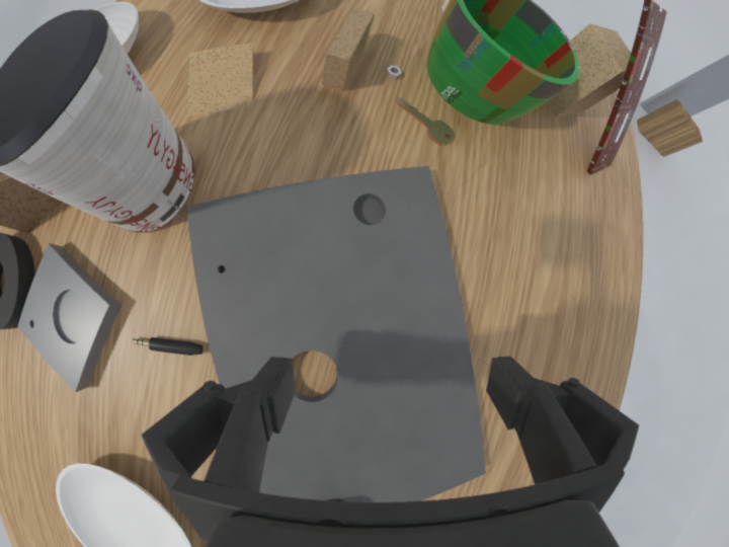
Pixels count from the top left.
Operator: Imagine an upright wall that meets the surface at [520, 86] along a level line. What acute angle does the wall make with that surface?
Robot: 1 degree
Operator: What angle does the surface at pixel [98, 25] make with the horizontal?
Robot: 45 degrees
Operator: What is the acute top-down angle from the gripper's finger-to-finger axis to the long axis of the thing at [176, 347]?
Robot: 2 degrees
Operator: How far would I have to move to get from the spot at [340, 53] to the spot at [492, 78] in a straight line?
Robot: 9.5 cm
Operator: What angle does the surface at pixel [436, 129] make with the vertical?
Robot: 90 degrees
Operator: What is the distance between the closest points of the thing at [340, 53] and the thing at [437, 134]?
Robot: 3.7 cm
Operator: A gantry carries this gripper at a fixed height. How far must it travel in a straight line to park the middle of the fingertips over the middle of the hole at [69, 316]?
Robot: 18.9 cm
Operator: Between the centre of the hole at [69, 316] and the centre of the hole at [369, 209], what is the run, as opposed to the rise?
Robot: 20.1 cm
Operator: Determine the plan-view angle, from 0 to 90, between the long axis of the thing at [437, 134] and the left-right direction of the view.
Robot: 37 degrees
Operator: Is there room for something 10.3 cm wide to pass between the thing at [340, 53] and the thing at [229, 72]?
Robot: No
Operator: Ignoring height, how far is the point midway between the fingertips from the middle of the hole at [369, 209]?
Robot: 8.4 cm
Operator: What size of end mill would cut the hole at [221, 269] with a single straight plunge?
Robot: 0.4 cm
